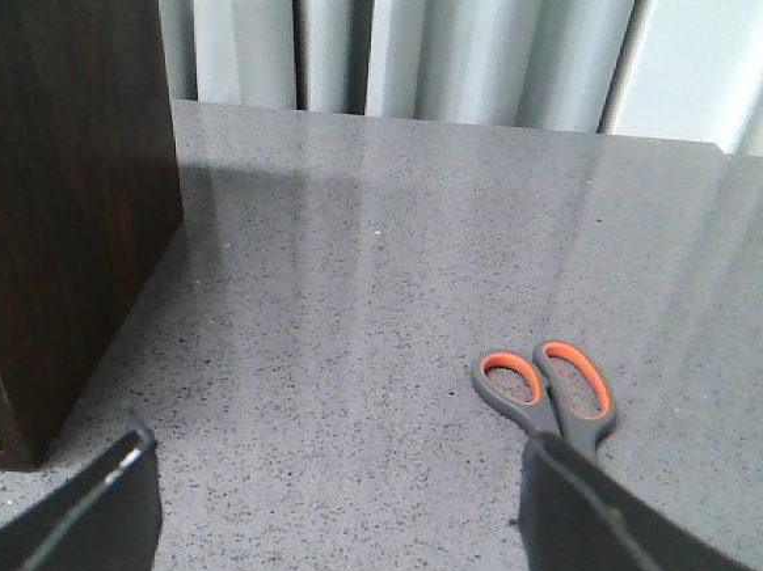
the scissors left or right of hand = Right
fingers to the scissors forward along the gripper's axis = 21.1 centimeters
